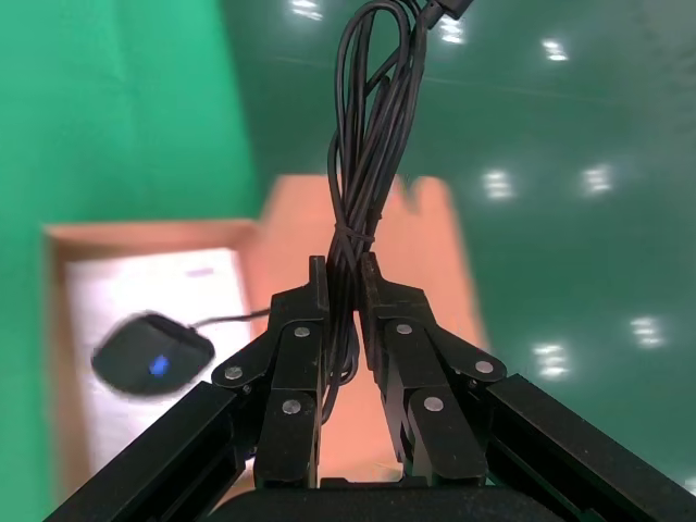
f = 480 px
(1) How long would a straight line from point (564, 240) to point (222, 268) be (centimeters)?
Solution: 46.4 cm.
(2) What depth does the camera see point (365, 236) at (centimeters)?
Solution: 14.8 cm.
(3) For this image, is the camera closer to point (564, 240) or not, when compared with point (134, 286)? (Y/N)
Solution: N.
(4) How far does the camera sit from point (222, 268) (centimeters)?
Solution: 45.3 cm.
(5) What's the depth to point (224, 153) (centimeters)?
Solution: 49.4 cm.
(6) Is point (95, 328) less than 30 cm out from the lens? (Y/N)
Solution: N.
